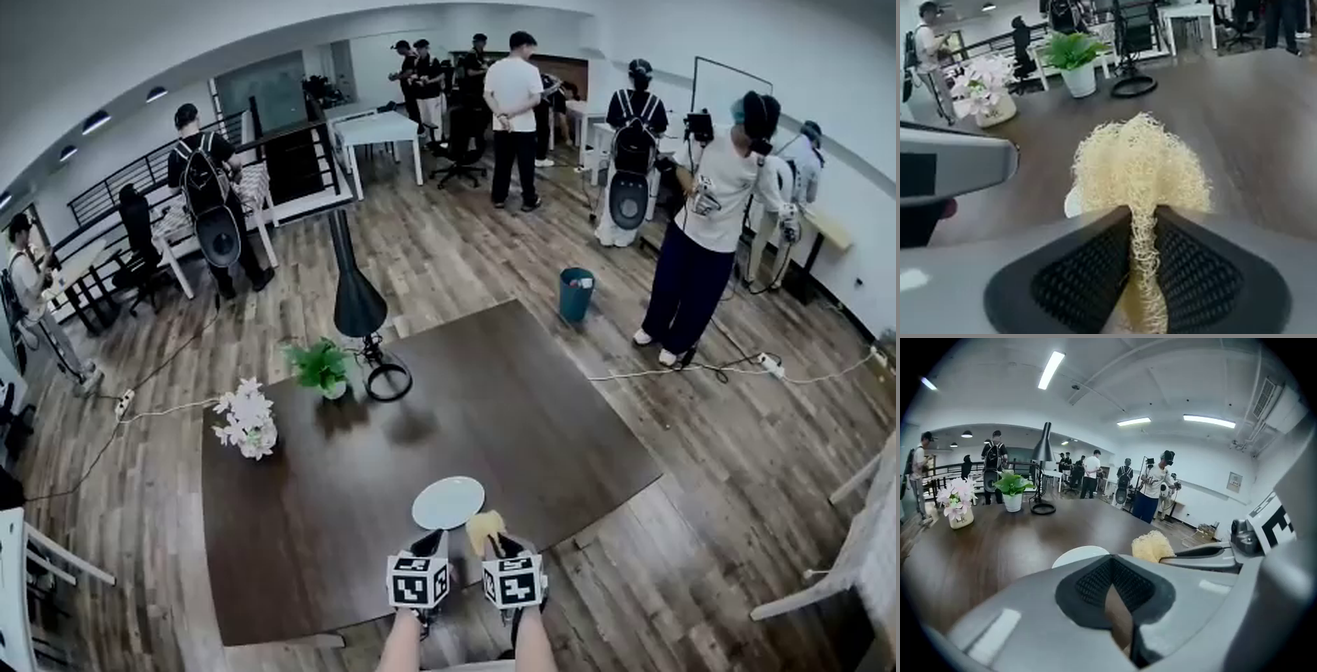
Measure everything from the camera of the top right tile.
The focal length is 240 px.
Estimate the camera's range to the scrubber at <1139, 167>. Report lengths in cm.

11.6

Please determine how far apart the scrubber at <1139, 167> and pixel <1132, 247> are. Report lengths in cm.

3.8

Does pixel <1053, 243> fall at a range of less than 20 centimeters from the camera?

yes

